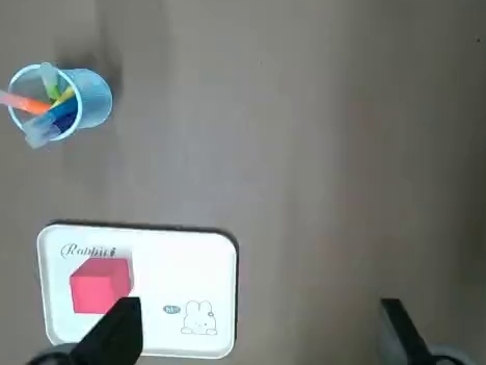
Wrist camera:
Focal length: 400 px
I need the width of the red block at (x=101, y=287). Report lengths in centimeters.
Looks like 8.3 cm.
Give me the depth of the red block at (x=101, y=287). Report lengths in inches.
The red block at (x=101, y=287) sits about 22.6 in away.
